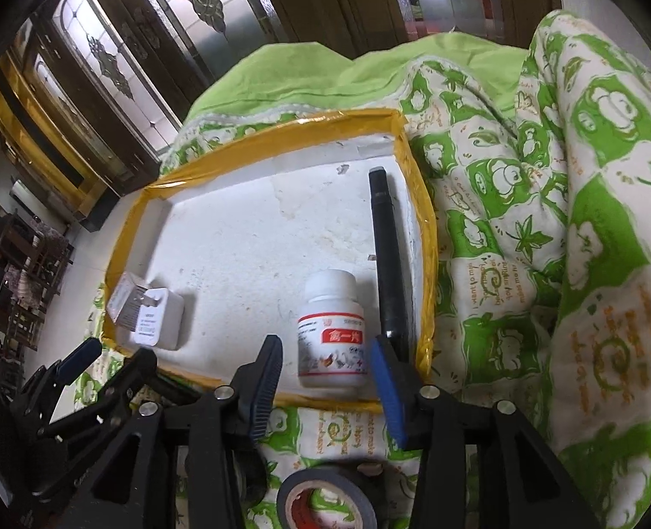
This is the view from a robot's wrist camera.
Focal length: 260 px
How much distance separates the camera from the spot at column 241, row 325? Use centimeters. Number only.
17.8
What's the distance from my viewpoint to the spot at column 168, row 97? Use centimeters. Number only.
101.0
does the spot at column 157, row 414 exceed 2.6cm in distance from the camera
yes
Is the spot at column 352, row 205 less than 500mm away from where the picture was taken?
yes
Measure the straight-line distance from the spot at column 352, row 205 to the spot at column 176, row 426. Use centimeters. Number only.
17.2
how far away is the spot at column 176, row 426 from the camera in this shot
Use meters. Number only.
0.060
